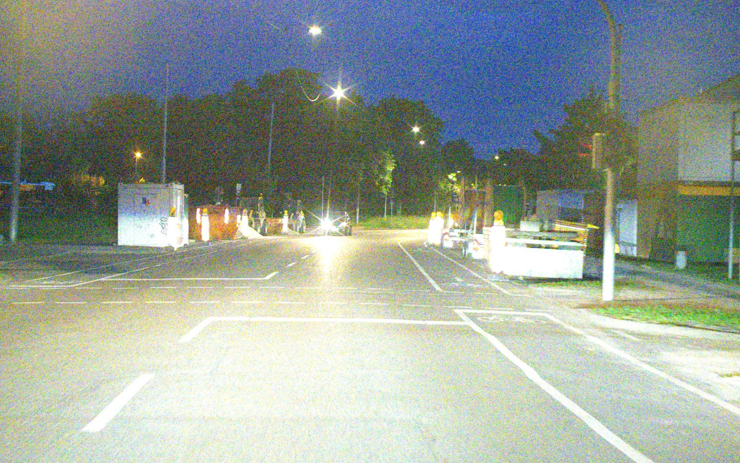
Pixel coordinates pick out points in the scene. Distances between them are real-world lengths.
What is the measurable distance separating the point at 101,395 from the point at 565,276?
1954 centimetres

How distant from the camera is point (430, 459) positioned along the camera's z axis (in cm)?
801

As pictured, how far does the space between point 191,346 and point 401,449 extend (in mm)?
5941

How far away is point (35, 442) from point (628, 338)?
9.45 metres

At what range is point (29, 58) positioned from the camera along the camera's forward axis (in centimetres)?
4713

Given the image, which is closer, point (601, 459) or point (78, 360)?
point (601, 459)

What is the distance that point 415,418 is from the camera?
9.64 metres

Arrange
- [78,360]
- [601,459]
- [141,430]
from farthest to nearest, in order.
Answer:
[78,360] → [141,430] → [601,459]

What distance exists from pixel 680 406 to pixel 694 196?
115 feet

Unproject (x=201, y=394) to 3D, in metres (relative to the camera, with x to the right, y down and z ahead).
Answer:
(-1.33, 1.28, 10.55)

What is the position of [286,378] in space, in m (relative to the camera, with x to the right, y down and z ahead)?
(-0.72, 1.27, 11.58)

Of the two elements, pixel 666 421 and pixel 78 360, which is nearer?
pixel 666 421

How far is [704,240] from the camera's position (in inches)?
1755

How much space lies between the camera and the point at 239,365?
1247cm

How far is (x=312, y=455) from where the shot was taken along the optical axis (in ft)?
26.4

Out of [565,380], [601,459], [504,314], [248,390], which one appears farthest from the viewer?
[504,314]

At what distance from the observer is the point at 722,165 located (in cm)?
4454

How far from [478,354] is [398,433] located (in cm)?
495

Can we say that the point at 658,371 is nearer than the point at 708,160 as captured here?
Yes

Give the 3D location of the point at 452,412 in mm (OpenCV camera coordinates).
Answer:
(610, 1333, 9893)

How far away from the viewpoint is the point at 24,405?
9.86m

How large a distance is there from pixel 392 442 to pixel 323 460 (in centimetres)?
73

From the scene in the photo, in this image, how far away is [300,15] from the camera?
4712cm
